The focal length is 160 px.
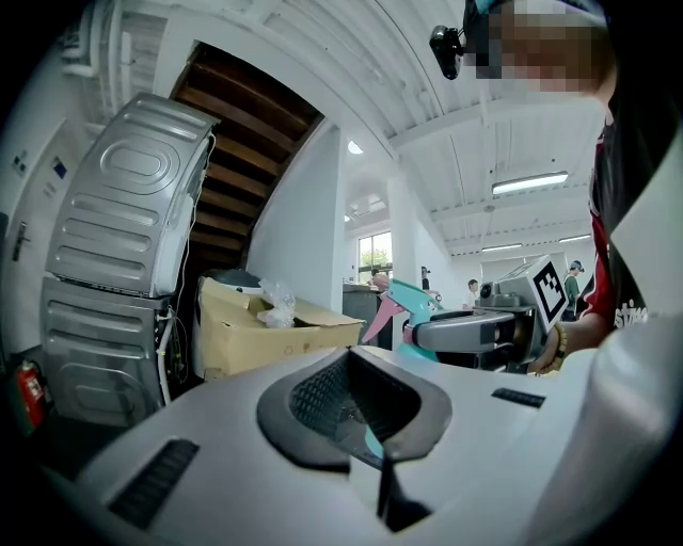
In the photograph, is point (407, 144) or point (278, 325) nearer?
point (278, 325)

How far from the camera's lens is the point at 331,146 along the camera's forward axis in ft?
4.021

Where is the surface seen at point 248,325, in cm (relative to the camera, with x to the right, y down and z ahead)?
(-26.3, 15.3, 39.6)

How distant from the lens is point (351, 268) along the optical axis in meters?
3.619

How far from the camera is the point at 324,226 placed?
1.072m

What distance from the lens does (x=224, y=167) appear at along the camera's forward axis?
1.213m

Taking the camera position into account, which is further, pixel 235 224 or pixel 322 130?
pixel 235 224

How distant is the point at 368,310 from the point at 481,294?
1268 mm

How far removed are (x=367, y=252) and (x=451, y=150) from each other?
2.479 m

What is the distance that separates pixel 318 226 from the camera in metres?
1.118

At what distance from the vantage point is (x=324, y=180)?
1.175m

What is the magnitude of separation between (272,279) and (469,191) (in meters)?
3.304

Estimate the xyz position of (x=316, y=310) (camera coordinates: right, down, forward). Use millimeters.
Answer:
(-133, 200, 781)

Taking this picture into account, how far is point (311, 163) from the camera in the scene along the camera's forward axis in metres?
1.405

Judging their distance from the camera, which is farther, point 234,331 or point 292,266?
point 292,266

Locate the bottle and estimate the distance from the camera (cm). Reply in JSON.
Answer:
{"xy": [411, 302], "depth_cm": 15.7}

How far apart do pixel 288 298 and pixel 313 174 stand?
1221 millimetres

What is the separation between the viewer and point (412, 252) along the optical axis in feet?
4.987
